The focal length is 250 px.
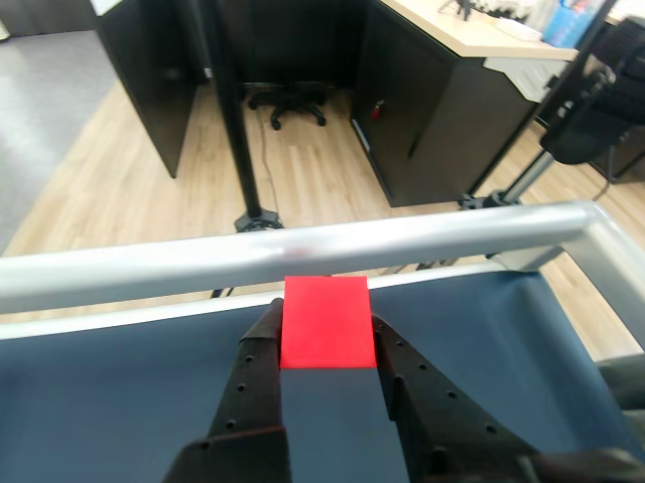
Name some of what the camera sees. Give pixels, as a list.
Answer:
- red cube (325, 322)

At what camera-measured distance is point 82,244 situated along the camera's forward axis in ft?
3.74

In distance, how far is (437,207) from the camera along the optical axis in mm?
1367
